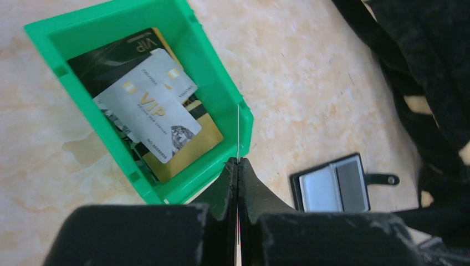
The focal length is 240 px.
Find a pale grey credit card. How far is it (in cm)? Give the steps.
Pixel: (137, 98)
Edge pixels: (123, 76), (178, 150)
Apparent size = sqrt((178 - 123)**2 + (150 - 76)**2) = 92 px
Physical size ~ 8.5 cm
Depth = focal length * physical size / apparent size = 240 * 8.5 / 92 = 22.2 cm
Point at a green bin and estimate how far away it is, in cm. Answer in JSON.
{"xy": [73, 32], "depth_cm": 17.5}
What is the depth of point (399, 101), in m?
0.465
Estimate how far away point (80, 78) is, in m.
0.207
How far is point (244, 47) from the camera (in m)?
0.326
